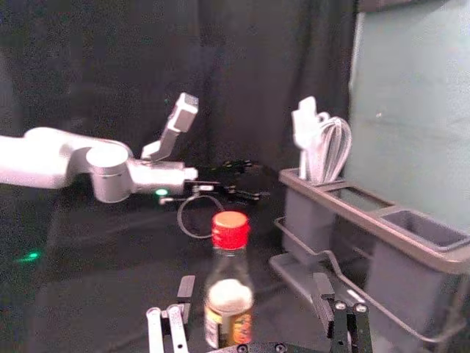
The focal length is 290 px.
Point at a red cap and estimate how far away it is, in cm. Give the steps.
Location: (230, 227)
Edge pixels: (230, 211), (230, 249)
Size in the image = 249 − 211 = 38 px
Actual size ≈ 3.4 cm
Distance from the camera = focal length × actual size ÷ size in the image = 290 × 3.4 ÷ 38 = 25.9 cm
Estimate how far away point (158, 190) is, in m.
0.473
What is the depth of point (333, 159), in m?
0.368
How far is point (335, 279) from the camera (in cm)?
41.5
